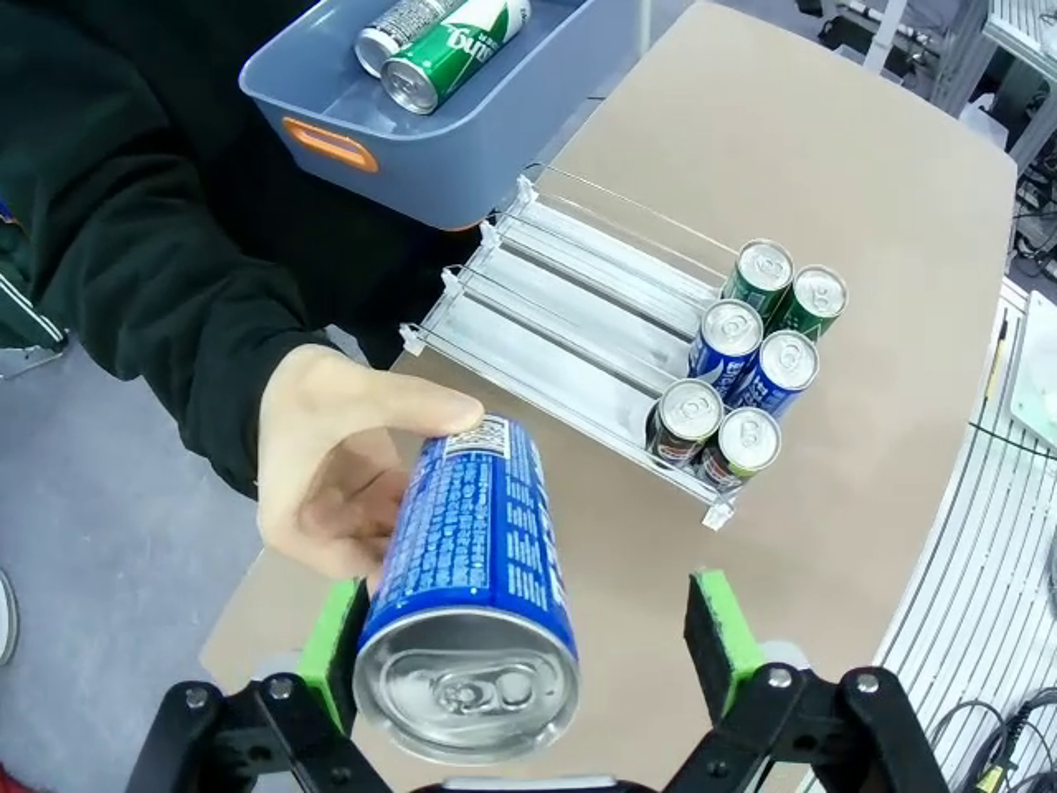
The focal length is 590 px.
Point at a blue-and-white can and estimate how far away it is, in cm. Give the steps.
Pixel: (729, 337)
Edges: (699, 331), (750, 359)
Apparent size = √((750 - 699)² + (359 - 331)²) = 58 px
Physical size ≈ 4.8 cm
Depth = focal length · physical size / apparent size = 590 · 4.8 / 58 = 48.8 cm
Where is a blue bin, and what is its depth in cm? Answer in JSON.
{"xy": [441, 166], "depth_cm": 31.5}
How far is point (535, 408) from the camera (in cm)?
60.6
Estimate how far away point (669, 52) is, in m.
0.760
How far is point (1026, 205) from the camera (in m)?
1.375
